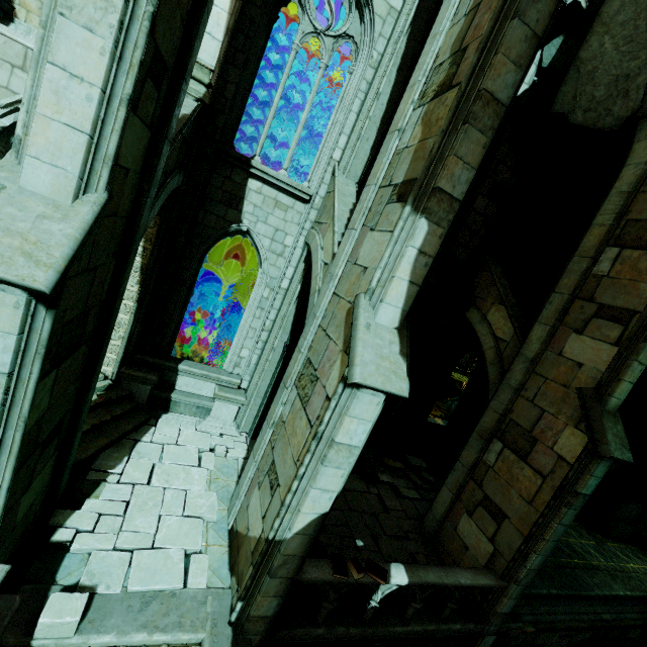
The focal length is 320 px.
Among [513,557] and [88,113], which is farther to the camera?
[513,557]

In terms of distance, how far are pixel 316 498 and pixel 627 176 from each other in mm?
9858

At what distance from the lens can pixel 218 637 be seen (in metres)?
5.22

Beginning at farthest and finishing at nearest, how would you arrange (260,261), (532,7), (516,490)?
(260,261) > (516,490) > (532,7)

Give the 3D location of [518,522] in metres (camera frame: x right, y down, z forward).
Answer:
(4.47, 4.56, 7.43)

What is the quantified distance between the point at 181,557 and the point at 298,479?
3.29 metres

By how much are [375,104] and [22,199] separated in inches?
326

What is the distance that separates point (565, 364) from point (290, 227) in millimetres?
7887

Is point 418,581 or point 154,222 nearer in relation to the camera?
point 418,581

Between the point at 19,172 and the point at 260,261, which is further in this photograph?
the point at 260,261

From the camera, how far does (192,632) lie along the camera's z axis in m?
5.15

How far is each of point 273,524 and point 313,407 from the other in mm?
1887

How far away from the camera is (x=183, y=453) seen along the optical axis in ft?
28.0

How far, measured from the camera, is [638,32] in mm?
7578

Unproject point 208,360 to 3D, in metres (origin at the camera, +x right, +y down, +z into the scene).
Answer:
(-5.60, 1.80, 15.80)

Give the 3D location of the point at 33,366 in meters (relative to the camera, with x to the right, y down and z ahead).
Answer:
(-3.10, 0.46, 3.46)

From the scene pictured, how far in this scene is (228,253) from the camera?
55.8ft

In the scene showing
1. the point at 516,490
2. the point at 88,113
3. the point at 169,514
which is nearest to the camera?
the point at 88,113

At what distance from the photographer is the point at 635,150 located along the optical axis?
7.63 m

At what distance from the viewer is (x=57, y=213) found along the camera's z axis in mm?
3234

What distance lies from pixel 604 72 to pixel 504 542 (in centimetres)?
1161

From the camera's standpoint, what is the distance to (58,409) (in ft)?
15.7

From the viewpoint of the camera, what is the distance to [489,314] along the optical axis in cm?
1003
